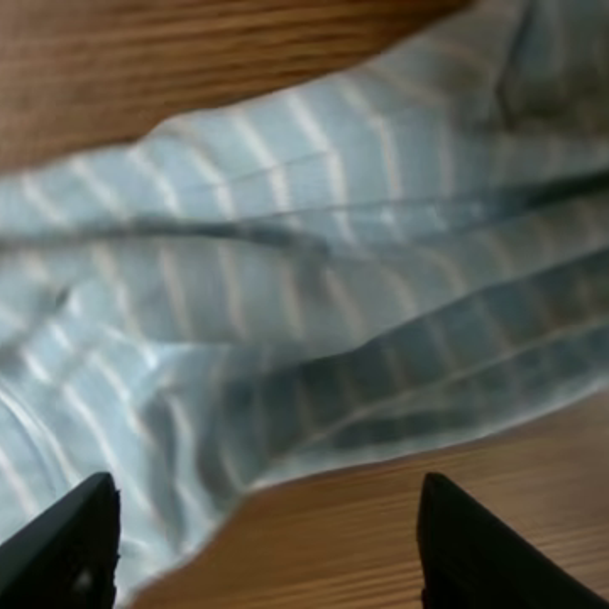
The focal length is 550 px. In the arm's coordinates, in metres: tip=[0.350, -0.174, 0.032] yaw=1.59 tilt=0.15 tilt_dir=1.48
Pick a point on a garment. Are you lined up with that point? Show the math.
Garment: pixel (285, 293)
Going straight down, the gripper lands at: (246, 375)
Gap right in the image ≈ 0.008 m
Gap up in the image ≈ 0.023 m
Image right, in the arm's axes = (cos(yaw), sin(yaw)) = (cos(1.59), sin(1.59)) = (-0.019, 1.000)
Image up, in the arm's axes = (-sin(yaw), cos(yaw)) = (-1.000, -0.019)
Move = gap right * image right + gap up * image up = 0.008 * (-0.019, 1.000) + 0.023 * (-1.000, -0.019) = (-0.023, 0.008) m
Goal = tip + move = (0.350, -0.174) + (-0.023, 0.008) = (0.327, -0.166) m
Length of the move = sqrt((-0.023)^2 + 0.008^2) = 0.024 m
Lined up (within 0.02 m)? 0.024 >= 0.02, so no
